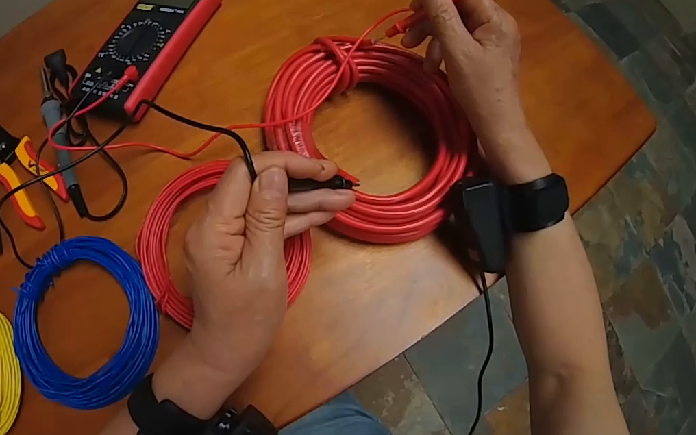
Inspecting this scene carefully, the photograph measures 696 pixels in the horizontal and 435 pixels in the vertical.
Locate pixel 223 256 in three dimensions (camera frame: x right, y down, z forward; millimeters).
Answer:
(-62, 20, 204)

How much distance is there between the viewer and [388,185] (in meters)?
0.35

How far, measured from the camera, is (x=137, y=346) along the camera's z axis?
10.70 inches

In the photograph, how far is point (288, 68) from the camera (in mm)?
342

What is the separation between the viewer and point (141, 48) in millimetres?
348

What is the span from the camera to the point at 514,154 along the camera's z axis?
0.28 meters

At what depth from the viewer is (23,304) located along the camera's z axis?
0.27 m

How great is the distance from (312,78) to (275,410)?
26.0 cm

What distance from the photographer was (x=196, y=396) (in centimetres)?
21.2

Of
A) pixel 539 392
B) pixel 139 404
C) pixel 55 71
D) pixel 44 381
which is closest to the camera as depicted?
pixel 139 404

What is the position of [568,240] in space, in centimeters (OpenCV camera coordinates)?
(16.7, 1.4, 28.5)

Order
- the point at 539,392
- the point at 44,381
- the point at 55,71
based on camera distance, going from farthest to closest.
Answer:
the point at 55,71
the point at 539,392
the point at 44,381

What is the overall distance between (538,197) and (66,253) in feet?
1.20

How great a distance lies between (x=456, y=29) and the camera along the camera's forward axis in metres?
0.27

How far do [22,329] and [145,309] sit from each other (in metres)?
0.12

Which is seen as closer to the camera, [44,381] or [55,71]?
[44,381]

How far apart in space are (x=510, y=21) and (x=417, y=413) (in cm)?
95.5

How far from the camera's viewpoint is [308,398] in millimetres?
284

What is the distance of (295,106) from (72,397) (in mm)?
288

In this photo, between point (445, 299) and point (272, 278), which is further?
point (445, 299)

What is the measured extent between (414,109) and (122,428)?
349 mm

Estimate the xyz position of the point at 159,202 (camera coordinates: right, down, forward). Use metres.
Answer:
(-0.145, -0.013, 0.303)

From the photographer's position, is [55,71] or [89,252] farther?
[55,71]
